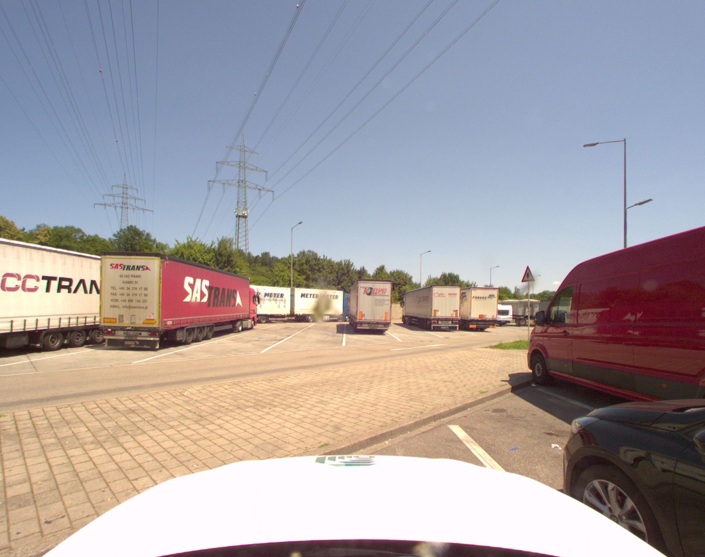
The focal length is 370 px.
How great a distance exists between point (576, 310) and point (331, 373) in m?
5.12

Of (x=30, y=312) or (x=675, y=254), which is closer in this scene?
(x=675, y=254)

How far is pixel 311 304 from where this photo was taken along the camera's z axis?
44.5 meters

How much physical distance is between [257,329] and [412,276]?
159 ft

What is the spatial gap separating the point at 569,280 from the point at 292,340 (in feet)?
53.8

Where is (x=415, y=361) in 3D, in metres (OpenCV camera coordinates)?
(1.89, 2.49, 11.03)

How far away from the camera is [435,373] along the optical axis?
28.9 feet

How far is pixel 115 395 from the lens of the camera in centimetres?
664

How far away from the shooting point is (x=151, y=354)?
1397cm

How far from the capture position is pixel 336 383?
736cm

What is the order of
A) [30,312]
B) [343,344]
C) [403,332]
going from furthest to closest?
1. [403,332]
2. [343,344]
3. [30,312]

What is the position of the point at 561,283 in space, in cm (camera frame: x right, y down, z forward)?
(412, 12, 744)

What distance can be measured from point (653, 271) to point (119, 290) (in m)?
16.7

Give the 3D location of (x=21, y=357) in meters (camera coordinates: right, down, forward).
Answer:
(-11.83, 2.77, 12.48)

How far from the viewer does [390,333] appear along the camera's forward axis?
1113 inches

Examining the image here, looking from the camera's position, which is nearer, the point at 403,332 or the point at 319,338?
the point at 319,338

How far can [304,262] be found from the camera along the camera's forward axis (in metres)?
56.3

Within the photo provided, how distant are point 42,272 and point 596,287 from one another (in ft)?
57.3

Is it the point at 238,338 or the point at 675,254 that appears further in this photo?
the point at 238,338

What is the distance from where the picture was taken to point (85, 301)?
1579cm

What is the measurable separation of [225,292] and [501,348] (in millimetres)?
15899

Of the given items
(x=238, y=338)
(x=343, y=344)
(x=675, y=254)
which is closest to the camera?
(x=675, y=254)

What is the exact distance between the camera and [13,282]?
40.6ft
